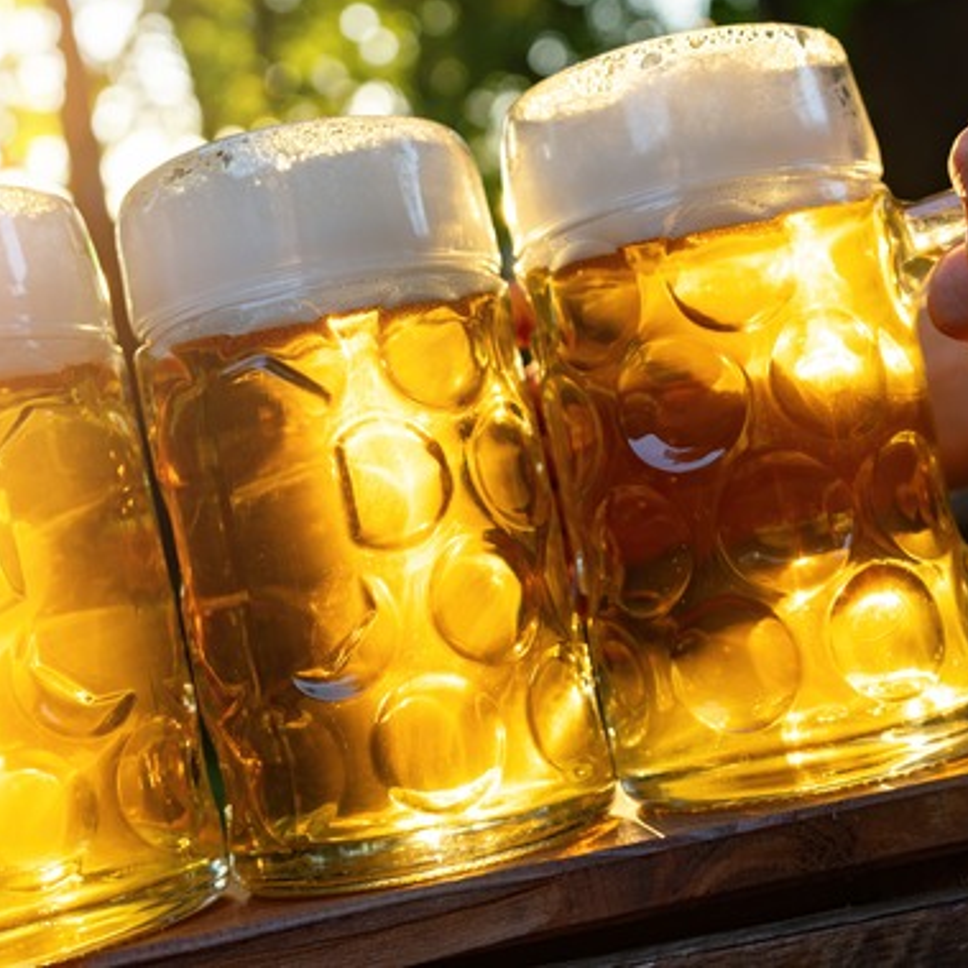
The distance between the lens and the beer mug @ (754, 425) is 726 millimeters.
